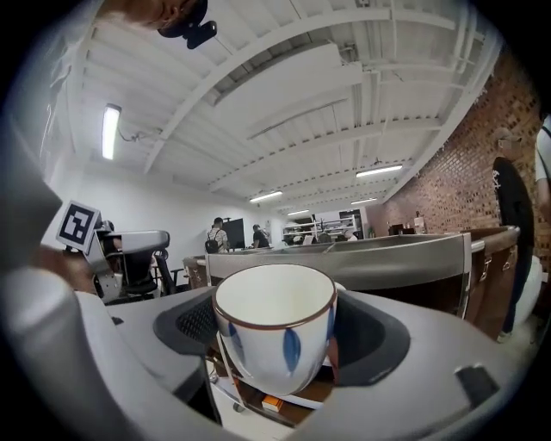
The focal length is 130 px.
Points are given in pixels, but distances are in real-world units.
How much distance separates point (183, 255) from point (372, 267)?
12.387ft

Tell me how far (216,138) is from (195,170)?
1274 millimetres

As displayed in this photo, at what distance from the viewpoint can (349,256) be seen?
224 millimetres

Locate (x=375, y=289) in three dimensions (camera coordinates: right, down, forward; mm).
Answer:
(187, 130, 194)

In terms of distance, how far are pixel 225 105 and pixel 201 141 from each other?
3.663 ft

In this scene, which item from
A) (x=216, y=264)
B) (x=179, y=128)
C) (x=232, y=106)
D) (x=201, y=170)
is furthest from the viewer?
(x=201, y=170)

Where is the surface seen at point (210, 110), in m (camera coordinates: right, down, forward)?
(-0.927, -1.539, 1.376)

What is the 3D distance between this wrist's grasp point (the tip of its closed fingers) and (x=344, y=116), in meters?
2.591

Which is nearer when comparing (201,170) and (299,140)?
(299,140)

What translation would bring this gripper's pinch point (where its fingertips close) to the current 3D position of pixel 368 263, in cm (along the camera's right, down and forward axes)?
(17.4, 2.4, 9.8)

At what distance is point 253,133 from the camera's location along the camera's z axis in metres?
1.655

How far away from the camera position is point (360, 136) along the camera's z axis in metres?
1.855

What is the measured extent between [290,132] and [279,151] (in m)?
0.572

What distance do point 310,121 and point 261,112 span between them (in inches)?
36.40

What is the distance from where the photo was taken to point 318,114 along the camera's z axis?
5.349 feet

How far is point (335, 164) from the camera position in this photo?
3161 mm

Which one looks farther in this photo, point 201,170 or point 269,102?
point 201,170

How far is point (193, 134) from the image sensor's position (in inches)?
68.03

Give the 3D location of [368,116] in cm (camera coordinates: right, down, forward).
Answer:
(153.6, -175.8, 157.2)

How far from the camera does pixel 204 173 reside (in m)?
3.006

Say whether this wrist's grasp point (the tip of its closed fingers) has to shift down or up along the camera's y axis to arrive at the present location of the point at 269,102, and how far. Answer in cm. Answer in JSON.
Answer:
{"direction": "up", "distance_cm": 139.3}

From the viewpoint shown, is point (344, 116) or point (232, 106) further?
point (344, 116)

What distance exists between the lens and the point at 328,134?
6.889 feet

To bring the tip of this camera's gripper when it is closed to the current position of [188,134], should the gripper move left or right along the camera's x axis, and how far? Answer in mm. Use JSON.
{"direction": "left", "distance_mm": 1465}

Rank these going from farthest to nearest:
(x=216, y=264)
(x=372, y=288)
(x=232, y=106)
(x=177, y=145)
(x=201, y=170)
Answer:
(x=201, y=170), (x=177, y=145), (x=232, y=106), (x=216, y=264), (x=372, y=288)

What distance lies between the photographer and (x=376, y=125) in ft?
5.517

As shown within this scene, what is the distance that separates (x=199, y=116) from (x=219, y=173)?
179.2 centimetres
